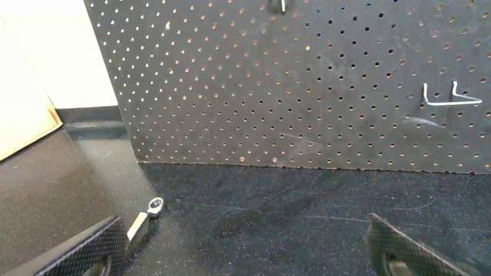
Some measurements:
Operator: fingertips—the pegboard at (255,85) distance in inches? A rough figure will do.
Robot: It measures 10 inches.
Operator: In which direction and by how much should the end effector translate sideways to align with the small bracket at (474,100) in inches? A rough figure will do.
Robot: That's 10 inches right.
